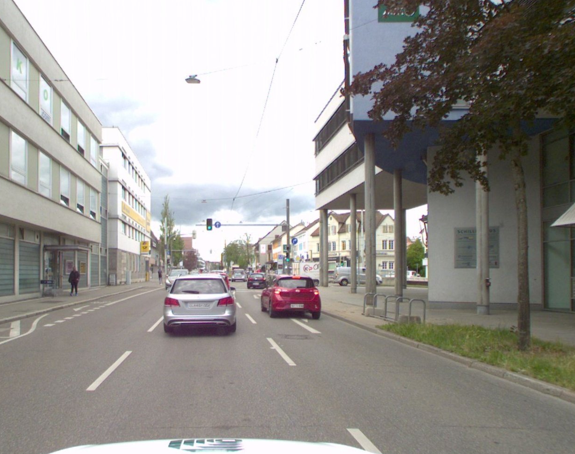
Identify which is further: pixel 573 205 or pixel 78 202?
pixel 78 202

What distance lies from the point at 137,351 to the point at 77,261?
2513 cm

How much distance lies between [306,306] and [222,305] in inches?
202

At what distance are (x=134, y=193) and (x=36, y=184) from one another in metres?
30.1

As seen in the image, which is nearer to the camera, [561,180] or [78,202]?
[561,180]

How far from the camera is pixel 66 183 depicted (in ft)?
88.9

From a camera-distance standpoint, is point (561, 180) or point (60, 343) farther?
point (561, 180)

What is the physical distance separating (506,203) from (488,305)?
16.3ft

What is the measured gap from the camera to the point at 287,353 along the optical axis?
27.6ft

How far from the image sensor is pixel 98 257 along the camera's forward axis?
3666cm

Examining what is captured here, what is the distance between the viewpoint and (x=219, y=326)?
10.1 metres

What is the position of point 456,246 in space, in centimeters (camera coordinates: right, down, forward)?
(688, 92, 2112)

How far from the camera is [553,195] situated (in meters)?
21.0

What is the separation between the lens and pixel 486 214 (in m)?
18.4

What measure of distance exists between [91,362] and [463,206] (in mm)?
17924

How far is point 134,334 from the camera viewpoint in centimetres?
1041

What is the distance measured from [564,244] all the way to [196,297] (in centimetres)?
1651

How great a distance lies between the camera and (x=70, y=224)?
85.5ft

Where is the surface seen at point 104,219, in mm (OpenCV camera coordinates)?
(-16884, -803, 39165)

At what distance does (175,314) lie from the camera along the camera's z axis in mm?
9947

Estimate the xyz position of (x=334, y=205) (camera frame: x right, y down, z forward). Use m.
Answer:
(3.40, -1.68, 39.11)

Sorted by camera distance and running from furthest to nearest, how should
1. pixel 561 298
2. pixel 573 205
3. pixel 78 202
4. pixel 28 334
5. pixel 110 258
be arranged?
pixel 110 258
pixel 78 202
pixel 561 298
pixel 573 205
pixel 28 334

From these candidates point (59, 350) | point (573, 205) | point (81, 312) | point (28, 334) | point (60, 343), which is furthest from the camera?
point (81, 312)
